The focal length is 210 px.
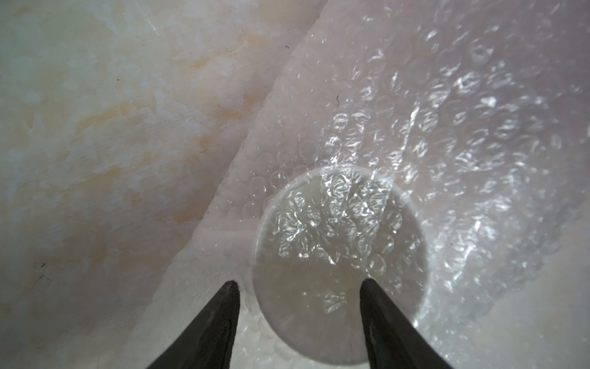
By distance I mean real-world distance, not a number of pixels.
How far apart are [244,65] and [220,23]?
0.047 meters

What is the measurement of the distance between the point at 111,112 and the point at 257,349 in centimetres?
22.7

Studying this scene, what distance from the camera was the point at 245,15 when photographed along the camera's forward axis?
19.2cm

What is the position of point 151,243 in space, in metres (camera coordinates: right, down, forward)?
(-0.121, 0.050, 0.171)

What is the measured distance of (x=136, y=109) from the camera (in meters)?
0.183

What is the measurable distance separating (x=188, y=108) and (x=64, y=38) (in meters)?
0.136

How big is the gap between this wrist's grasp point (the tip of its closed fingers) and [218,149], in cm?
13.1

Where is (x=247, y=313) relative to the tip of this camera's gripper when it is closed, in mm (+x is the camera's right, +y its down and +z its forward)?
(-40, 51, 71)

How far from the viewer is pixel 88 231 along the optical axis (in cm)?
17.2

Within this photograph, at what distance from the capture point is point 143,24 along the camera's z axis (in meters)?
0.192

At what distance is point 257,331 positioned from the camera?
6.52 inches

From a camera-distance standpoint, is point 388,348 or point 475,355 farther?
point 475,355

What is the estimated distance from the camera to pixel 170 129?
181mm

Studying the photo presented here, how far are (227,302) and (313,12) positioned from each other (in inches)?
8.83

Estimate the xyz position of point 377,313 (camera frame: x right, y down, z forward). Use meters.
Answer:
(0.031, 0.048, 0.079)

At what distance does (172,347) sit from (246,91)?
0.172m

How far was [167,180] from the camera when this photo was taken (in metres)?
0.176

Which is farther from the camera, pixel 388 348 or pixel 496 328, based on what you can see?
pixel 496 328

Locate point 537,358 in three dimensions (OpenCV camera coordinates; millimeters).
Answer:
(195, 136, 166)

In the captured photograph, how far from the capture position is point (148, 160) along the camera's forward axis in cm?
17.8

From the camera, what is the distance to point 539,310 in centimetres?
16.9

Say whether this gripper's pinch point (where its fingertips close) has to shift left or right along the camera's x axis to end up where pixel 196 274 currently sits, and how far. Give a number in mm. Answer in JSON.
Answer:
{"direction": "left", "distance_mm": 82}

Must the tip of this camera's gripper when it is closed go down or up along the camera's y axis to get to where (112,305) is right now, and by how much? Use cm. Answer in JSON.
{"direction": "down", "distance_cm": 4.5}

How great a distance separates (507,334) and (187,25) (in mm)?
372
